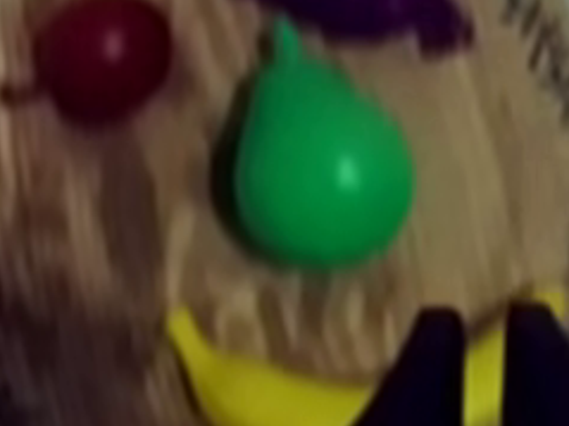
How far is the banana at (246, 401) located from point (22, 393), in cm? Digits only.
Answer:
8.6
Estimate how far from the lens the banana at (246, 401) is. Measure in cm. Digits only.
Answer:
32.9
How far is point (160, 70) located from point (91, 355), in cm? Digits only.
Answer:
11.1
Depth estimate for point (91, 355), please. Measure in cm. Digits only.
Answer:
34.8
